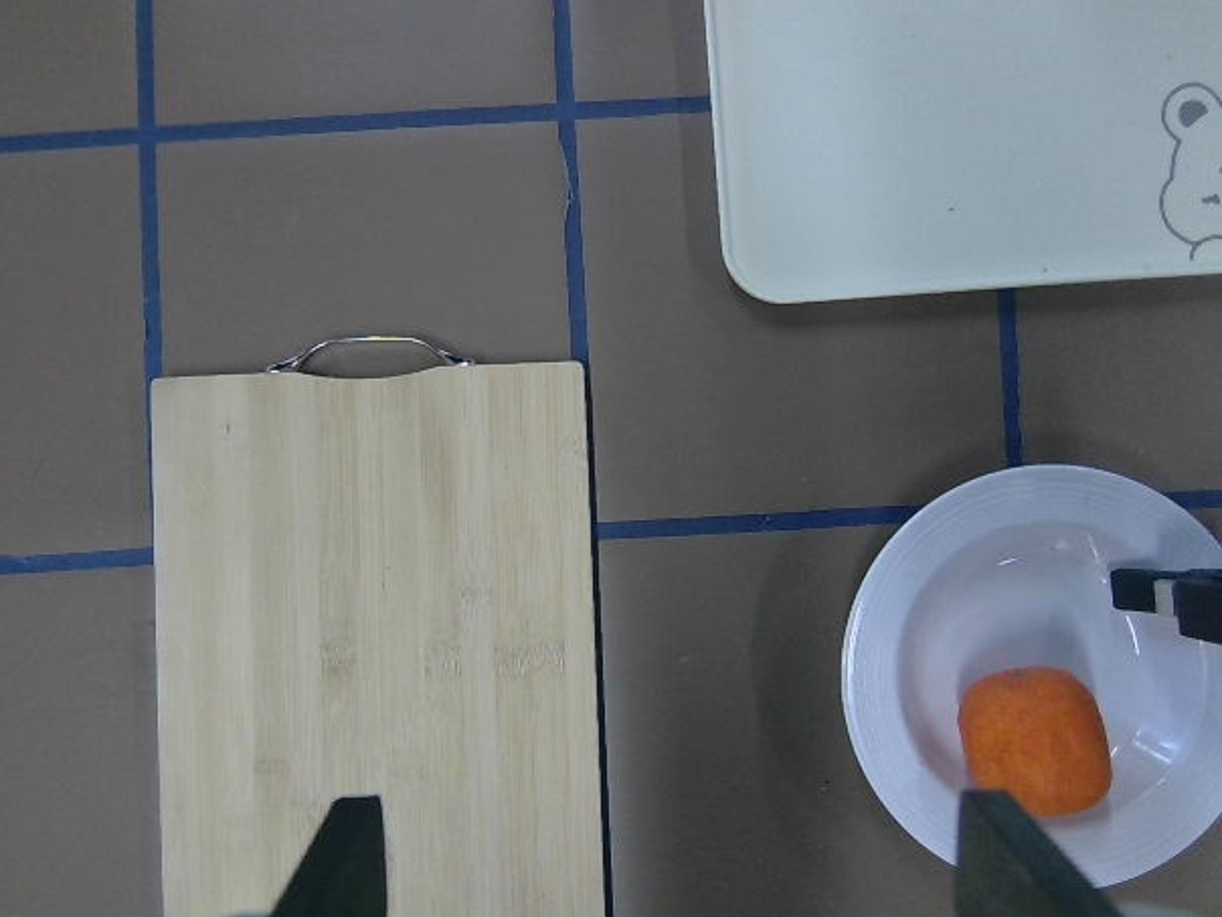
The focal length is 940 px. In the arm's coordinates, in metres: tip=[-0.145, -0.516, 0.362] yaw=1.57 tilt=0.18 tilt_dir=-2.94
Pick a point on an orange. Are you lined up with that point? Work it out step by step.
Orange: pixel (1030, 723)
Where the gripper would land: (632, 627)
Error right in the picture ≈ 0.198 m
Error up in the picture ≈ -0.047 m
Picture right, in the arm's axes = (cos(yaw), sin(yaw)) = (cos(1.57), sin(1.57)) = (0.001, 1.000)
Picture up, in the arm's axes = (-sin(yaw), cos(yaw)) = (-1.000, 0.001)
Move = error right × picture right + error up × picture up = 0.198 × (0.001, 1.000) + (-0.047) × (-1.000, 0.001) = (0.047, 0.198) m
Target = tip + move = (-0.145, -0.516) + (0.047, 0.198) = (-0.098, -0.318) m
Distance to move = √(0.047² + 0.198²) = 0.204 m
Lined up (within 0.02 m)? 0.204 ≥ 0.02, so no
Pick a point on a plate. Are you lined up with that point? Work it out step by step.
Plate: pixel (990, 581)
Where the gripper would land: (632, 627)
Error right in the picture ≈ 0.198 m
Error up in the picture ≈ 0.022 m
Picture right, in the arm's axes = (cos(yaw), sin(yaw)) = (cos(1.57), sin(1.57)) = (0.001, 1.000)
Picture up, in the arm's axes = (-sin(yaw), cos(yaw)) = (-1.000, 0.001)
Move = error right × picture right + error up × picture up = 0.198 × (0.001, 1.000) + 0.022 × (-1.000, 0.001) = (-0.022, 0.198) m
Target = tip + move = (-0.145, -0.516) + (-0.022, 0.198) = (-0.167, -0.318) m
Distance to move = √((-0.022)² + 0.198²) = 0.199 m
Lined up (within 0.02 m)? 0.199 ≥ 0.02, so no
